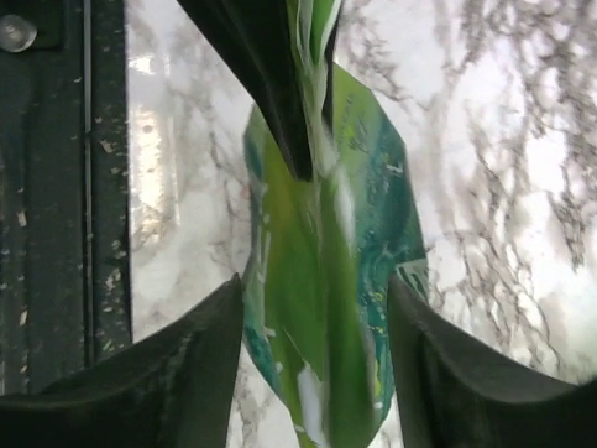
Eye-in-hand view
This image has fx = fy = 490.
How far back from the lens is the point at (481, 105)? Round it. 17 in, roughly.
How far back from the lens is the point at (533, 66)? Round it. 17 in, roughly.
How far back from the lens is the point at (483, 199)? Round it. 16 in, roughly.
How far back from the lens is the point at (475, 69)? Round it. 17 in, roughly.
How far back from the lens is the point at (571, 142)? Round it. 17 in, roughly.
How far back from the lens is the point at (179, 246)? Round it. 16 in, roughly.
